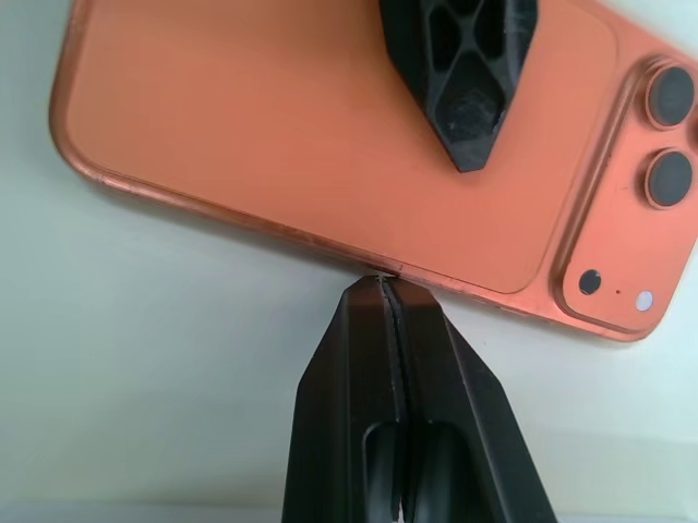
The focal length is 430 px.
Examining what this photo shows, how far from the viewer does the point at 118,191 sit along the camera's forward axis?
0.268 feet

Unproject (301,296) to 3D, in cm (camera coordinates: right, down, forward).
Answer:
(-0.9, 0.8, 9.6)

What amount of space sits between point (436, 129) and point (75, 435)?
0.10m

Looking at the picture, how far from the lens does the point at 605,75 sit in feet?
0.35

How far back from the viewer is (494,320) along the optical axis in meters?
0.11

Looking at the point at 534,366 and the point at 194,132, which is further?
the point at 534,366

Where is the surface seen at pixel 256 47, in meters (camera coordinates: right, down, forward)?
(-0.017, -0.041, 0.082)

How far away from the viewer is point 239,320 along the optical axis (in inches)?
3.64

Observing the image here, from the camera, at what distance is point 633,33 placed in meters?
0.11

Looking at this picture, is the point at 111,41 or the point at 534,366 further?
the point at 534,366

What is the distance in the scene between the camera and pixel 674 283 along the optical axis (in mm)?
120

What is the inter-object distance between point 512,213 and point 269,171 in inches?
2.30

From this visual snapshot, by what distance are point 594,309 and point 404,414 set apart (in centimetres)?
8.0

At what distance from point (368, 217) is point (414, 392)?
43mm

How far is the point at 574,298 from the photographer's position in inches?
4.32

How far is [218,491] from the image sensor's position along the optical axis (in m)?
0.09

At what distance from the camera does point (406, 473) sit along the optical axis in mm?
60

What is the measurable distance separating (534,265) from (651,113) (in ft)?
0.16

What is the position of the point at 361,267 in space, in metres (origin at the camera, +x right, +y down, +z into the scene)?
(0.004, 0.001, 0.098)

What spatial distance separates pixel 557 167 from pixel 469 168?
0.091 feet
